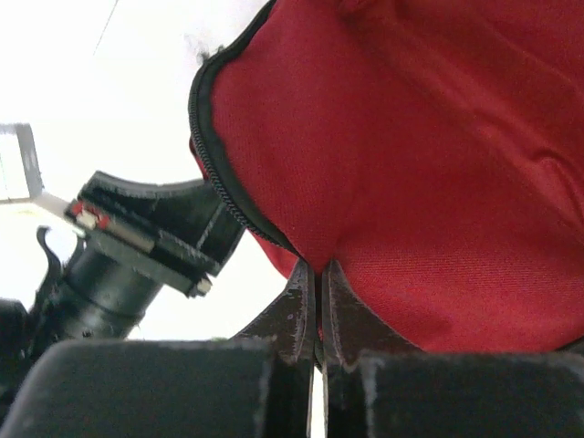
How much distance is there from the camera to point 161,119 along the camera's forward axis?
592mm

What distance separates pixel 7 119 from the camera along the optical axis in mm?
796

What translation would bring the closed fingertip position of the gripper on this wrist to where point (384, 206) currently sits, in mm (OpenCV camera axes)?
(32, -23, 31)

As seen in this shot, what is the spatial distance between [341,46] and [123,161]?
59.2 centimetres

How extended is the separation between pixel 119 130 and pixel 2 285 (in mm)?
464

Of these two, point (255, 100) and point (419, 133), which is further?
point (419, 133)

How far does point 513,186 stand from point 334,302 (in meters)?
0.15

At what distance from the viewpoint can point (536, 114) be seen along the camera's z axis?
19.6cm

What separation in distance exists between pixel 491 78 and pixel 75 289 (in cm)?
27.1

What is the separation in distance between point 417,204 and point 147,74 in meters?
0.54

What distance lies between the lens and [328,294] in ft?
0.34

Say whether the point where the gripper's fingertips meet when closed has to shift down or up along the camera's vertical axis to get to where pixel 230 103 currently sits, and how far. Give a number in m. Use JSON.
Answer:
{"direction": "up", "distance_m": 0.060}

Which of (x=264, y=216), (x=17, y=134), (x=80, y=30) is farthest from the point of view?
(x=80, y=30)

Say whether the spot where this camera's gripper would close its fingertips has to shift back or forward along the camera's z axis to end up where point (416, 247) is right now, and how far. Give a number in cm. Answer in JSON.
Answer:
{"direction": "forward", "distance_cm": 2.7}

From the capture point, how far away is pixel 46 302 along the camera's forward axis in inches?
9.98

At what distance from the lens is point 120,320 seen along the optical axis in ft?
0.85

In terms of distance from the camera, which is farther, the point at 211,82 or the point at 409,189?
the point at 409,189

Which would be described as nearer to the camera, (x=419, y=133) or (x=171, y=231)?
(x=419, y=133)

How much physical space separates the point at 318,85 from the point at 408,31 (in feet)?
0.24

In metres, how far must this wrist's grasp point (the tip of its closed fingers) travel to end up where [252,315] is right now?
0.38

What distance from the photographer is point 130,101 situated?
2.109 ft

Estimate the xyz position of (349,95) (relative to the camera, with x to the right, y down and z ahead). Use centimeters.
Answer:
(2.6, -5.5, 17.4)

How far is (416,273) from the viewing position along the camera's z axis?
6.79 inches

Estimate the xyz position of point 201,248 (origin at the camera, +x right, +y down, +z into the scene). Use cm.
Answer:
(-6.0, 2.0, 27.0)

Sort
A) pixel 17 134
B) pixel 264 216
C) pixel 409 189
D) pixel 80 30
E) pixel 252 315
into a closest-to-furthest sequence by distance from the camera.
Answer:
1. pixel 264 216
2. pixel 409 189
3. pixel 17 134
4. pixel 252 315
5. pixel 80 30

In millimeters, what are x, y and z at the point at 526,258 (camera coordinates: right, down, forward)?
(119, 20, 189)

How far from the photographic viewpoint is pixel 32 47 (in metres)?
0.68
